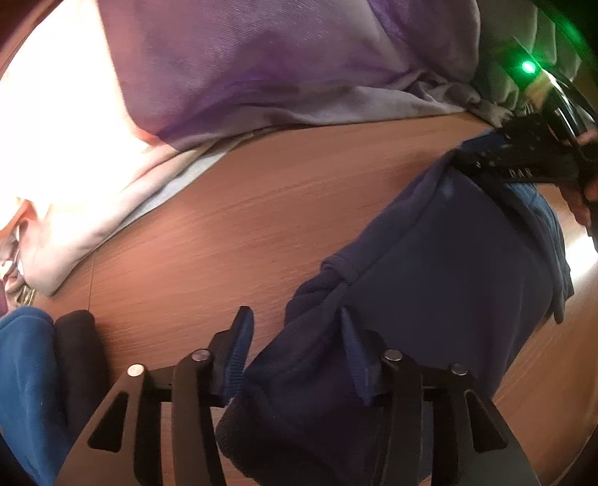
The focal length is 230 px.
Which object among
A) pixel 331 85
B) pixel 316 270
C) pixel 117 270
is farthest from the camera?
pixel 331 85

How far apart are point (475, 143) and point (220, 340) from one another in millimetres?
276

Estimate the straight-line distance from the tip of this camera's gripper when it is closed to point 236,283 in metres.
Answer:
0.063

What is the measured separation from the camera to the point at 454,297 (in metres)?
0.119

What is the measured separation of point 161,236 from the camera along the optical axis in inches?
8.11

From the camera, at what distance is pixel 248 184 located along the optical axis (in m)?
0.222

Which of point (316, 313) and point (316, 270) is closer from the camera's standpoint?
point (316, 313)

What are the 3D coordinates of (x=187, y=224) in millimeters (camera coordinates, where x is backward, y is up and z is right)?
(-208, 28, -108)

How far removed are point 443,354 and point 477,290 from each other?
5.3 centimetres

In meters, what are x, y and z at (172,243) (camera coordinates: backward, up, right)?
(-0.199, 0.010, -0.120)

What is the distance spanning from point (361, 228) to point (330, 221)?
2.6 centimetres

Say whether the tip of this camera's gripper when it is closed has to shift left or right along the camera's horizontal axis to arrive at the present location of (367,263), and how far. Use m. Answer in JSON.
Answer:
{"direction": "right", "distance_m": 0.039}

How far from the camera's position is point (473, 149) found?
0.547 feet

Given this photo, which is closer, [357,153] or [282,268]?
[282,268]

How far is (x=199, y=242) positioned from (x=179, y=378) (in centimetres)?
15.2

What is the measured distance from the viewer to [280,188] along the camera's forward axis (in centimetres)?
21.3

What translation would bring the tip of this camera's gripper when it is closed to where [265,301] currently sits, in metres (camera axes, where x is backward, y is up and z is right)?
(-0.032, 0.000, -0.022)

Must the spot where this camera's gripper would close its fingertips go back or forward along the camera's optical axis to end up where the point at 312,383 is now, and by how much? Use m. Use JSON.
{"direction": "back", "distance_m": 0.040}

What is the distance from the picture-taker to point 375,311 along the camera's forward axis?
11.3 cm

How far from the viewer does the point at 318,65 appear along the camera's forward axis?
0.633 feet

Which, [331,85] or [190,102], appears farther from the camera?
[331,85]

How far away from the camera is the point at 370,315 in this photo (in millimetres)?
112

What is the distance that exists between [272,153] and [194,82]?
121 mm

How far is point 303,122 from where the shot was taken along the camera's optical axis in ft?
0.820

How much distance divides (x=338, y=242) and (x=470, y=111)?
1.287 feet

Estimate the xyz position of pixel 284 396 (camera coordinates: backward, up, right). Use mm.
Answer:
(-87, -63, -5)

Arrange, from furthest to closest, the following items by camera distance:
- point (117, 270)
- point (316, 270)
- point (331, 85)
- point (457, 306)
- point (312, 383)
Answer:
point (331, 85) → point (117, 270) → point (316, 270) → point (457, 306) → point (312, 383)
